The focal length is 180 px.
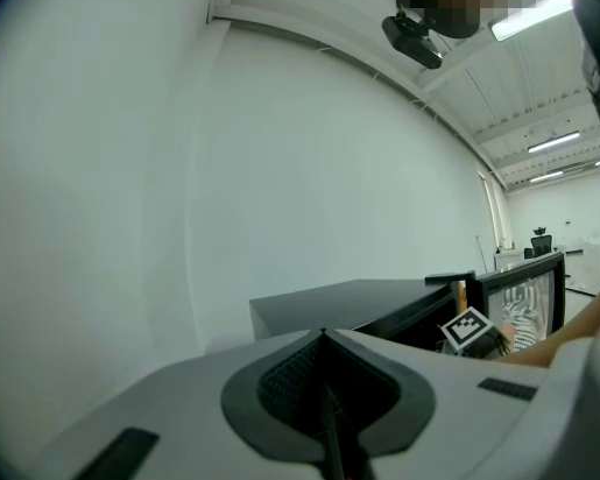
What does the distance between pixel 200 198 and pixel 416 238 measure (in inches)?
47.54

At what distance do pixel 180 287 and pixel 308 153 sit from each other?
2.496 feet

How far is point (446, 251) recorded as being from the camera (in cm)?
116.1

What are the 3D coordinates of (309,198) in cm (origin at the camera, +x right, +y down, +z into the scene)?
(3.9, -18.1, 75.8)

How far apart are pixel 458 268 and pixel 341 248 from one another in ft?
4.384

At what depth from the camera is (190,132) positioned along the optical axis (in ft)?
1.993

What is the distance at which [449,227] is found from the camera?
123.6 cm

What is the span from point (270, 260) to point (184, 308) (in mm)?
335

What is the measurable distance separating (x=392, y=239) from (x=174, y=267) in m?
1.017

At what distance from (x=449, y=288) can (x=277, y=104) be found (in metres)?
1.039

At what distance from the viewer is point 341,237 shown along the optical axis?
78.9 centimetres

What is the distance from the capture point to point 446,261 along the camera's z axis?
1.138 meters

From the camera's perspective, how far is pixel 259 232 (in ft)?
2.148

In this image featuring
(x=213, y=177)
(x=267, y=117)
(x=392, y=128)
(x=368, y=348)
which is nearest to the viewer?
(x=368, y=348)

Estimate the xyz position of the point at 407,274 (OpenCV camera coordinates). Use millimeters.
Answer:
(641, 208, 925)

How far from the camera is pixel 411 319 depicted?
0.205 meters

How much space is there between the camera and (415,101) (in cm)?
143.2

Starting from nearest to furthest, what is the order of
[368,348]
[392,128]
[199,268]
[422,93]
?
[368,348]
[199,268]
[392,128]
[422,93]

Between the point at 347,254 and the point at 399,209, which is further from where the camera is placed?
the point at 399,209

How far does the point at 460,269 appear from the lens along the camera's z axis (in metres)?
1.231

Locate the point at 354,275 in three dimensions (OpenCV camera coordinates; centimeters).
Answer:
(25.3, 16.7, 78.0)

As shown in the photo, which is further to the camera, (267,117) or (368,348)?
(267,117)

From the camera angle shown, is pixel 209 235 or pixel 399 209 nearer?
pixel 209 235
